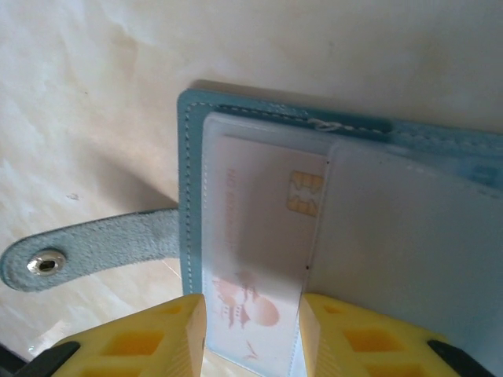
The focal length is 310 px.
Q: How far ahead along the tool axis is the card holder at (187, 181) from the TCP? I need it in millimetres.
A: 19
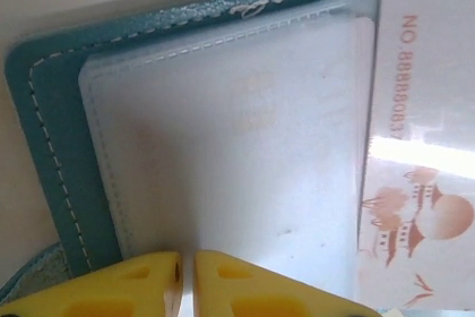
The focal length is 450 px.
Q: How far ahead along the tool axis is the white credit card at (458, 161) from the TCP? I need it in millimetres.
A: 11
